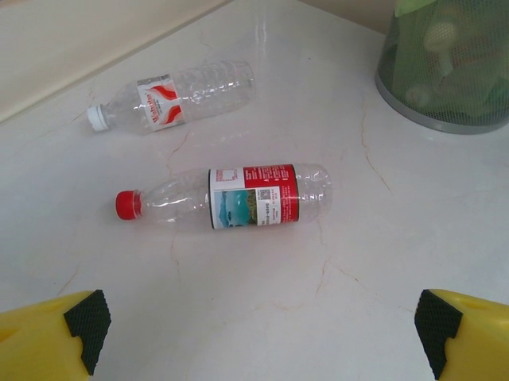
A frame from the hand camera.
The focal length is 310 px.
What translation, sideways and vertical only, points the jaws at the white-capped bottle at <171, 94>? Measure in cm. Left: 11.2 centimetres / up: 1.0 centimetres
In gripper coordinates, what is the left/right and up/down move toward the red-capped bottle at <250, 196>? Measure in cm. Left: 0.7 centimetres / down: 7.0 centimetres
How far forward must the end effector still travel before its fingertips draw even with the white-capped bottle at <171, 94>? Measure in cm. 34.7 centimetres
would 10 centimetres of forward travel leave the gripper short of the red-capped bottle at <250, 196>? Yes
